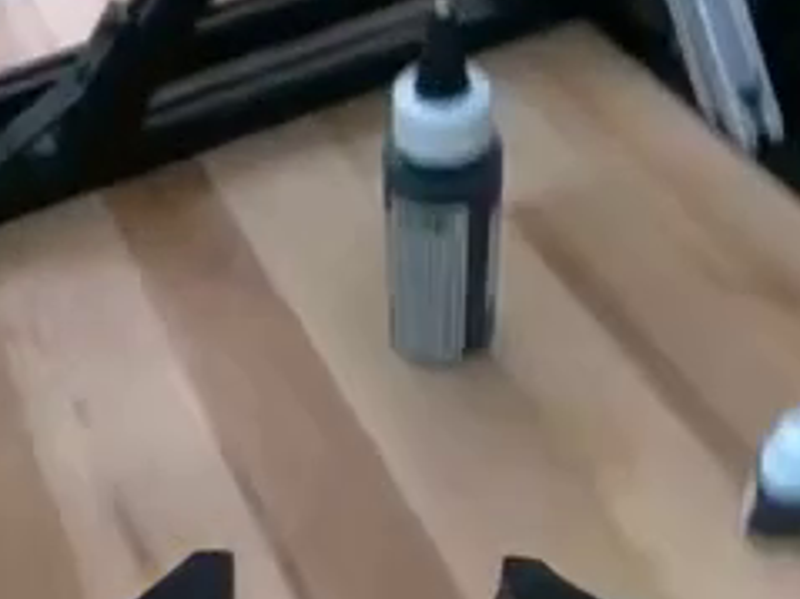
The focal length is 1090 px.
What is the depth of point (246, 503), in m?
0.342
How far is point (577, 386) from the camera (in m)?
0.357
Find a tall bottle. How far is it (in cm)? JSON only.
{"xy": [440, 192], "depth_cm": 30.9}
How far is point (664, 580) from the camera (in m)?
0.308
